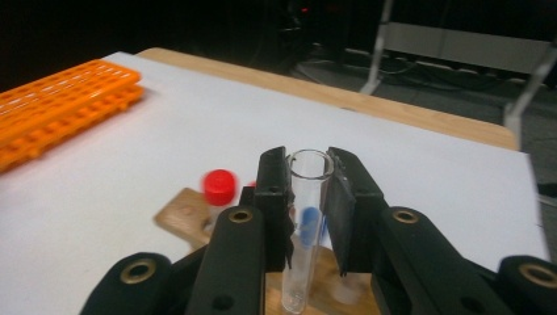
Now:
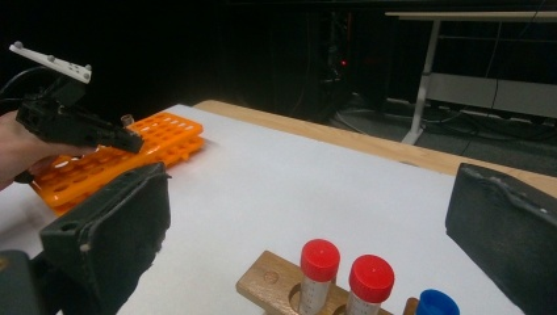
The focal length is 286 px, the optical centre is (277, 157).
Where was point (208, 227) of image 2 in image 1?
[146, 175]
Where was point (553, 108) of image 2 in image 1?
[494, 59]
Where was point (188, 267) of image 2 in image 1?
[125, 212]
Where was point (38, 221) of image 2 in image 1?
out of view
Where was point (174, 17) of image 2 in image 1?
out of view
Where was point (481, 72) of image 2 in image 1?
[436, 22]
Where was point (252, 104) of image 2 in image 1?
[209, 54]
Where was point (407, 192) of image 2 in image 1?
[341, 135]
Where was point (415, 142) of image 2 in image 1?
[372, 93]
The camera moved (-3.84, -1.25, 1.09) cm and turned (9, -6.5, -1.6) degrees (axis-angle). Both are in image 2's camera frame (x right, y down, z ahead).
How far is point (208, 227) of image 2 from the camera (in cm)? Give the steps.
Match in image 1: (146, 175)
Lens distortion: small
With the camera's turn undone = (146, 175) rotated by (-9, 6.5, 1.6) degrees = (180, 216)
Parallax in x = 180 - 208 = -28 px
Pixels from centre = 180 - 277 = -97 px
Depth = (focal length · move right - pixels from centre · move ahead) / parallax = (286 · (-3.84) - (-97) · 1.09) / (-28) = (-1098.24 - (-105.73)) / (-28) = -992.51 / (-28) = 35.4 cm
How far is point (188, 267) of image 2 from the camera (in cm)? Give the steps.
Match in image 1: (125, 212)
Lens distortion: small
With the camera's turn undone = (125, 212) rotated by (-9, 6.5, 1.6) degrees = (157, 252)
Parallax in x = 157 - 188 = -31 px
Pixels from centre = 157 - 277 = -120 px
Depth = (focal length · move right - pixels from centre · move ahead) / parallax = (286 · (-3.84) - (-120) · 1.09) / (-31) = (-1098.24 - (-130.8)) / (-31) = -967.44 / (-31) = 31.2 cm
